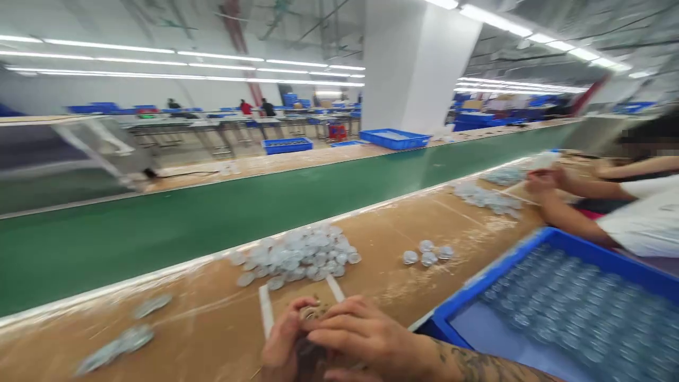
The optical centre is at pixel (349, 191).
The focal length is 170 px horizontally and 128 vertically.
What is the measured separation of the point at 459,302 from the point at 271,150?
246.2 centimetres

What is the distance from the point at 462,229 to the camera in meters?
0.60

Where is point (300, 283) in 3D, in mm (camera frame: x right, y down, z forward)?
(-120, 300, 409)

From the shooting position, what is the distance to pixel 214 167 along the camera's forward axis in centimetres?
105.5

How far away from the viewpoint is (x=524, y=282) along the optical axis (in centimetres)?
46.3

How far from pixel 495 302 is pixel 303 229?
58.7 cm

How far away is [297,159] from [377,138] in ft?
2.62

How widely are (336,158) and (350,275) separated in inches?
39.50

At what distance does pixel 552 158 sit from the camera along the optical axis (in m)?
1.01

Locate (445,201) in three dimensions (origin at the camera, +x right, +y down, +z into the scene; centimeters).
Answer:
(41.7, 5.6, 71.5)

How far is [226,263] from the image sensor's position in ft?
1.50

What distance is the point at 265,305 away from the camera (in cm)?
37.0

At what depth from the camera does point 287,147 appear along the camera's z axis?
2210mm

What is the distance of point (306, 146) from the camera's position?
7.014ft

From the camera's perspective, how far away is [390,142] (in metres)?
1.46

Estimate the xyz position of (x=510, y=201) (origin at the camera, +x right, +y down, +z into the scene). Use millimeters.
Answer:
(709, 57, 726)

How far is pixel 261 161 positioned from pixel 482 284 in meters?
1.48

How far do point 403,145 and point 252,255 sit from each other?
1.44 meters
